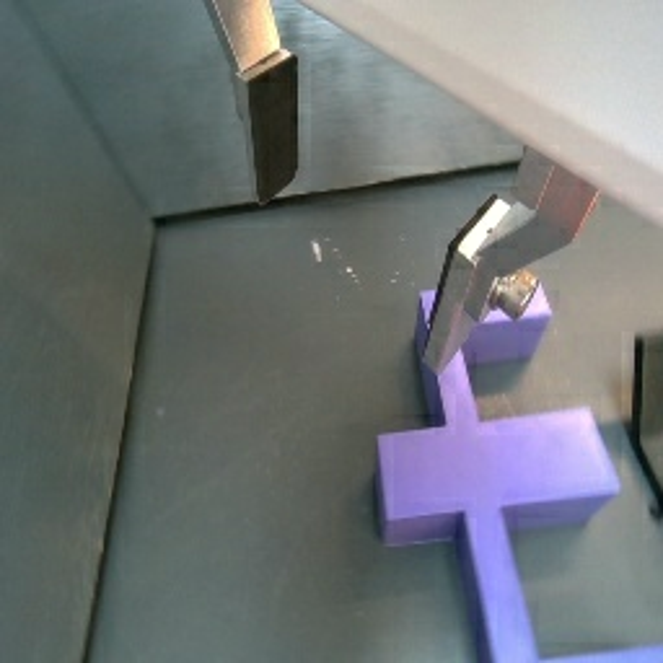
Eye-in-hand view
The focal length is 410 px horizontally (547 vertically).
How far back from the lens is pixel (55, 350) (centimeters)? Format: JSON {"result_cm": 21.4}
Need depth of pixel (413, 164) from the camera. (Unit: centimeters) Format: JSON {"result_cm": 30.9}
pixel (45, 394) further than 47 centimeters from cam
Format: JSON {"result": false}
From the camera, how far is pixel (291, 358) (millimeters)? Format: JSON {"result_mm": 250}
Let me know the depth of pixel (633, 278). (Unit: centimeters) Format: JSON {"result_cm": 26.1}
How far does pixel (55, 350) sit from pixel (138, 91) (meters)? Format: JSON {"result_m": 0.162}
